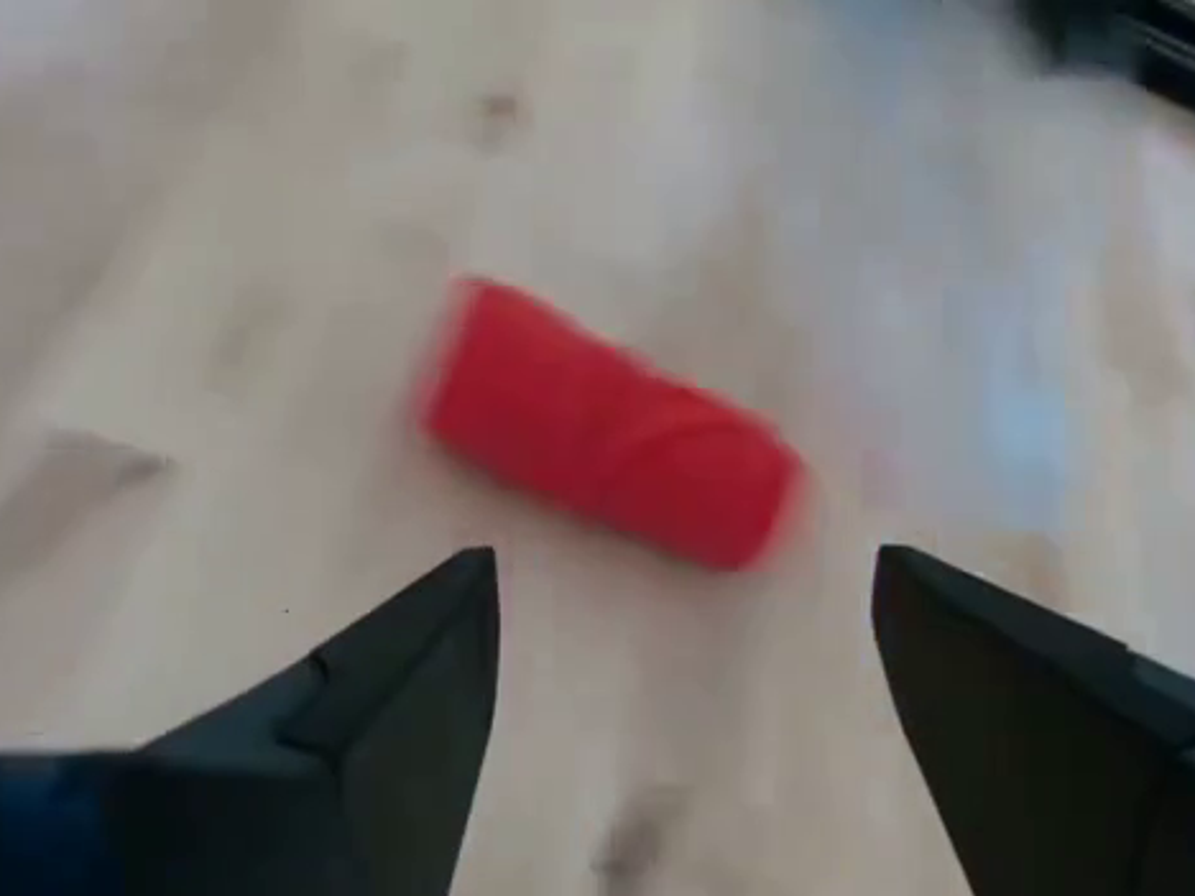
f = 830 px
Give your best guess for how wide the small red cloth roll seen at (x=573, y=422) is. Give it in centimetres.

About 4.6cm

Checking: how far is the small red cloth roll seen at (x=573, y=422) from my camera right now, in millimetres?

About 224mm

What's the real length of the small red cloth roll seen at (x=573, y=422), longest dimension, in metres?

About 0.102m

